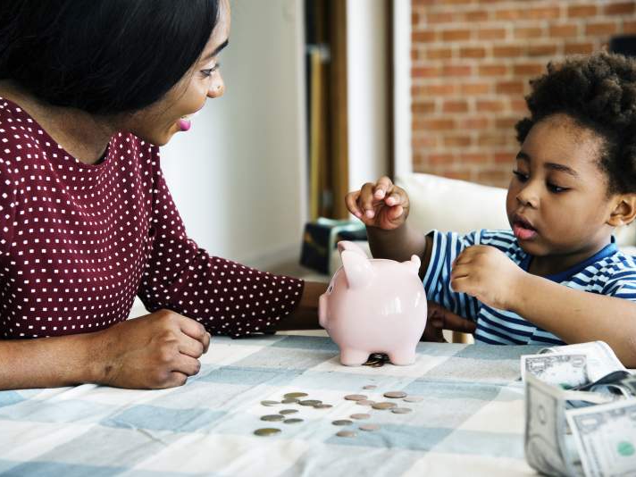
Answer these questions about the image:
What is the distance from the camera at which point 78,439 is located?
0.80 m

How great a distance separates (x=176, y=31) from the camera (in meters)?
1.04

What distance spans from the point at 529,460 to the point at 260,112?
14.5ft

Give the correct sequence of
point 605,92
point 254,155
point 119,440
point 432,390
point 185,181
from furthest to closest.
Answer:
point 254,155 → point 185,181 → point 605,92 → point 432,390 → point 119,440

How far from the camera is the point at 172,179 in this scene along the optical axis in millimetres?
4005

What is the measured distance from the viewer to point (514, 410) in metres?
0.86

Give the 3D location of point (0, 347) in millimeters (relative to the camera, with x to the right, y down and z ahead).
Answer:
(-360, 124, 977)

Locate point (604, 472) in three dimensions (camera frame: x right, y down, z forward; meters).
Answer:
(0.22, 0.18, 0.68)

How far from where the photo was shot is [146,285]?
1.34 m

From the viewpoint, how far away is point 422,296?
1077mm

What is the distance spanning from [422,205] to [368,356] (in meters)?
1.29

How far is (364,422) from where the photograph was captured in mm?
823

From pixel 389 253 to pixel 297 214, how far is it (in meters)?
4.19

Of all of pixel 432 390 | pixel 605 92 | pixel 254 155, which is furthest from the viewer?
pixel 254 155

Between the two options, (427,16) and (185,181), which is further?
(427,16)

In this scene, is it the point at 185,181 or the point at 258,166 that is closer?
the point at 185,181

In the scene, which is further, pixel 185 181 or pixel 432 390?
pixel 185 181

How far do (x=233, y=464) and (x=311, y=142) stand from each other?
5.14 m

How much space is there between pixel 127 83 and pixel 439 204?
54.0 inches

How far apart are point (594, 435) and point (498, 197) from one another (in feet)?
5.57

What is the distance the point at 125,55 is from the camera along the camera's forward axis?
1.04 m

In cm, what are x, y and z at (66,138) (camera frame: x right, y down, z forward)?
(-33, -13, 114)

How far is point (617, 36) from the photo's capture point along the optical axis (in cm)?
495
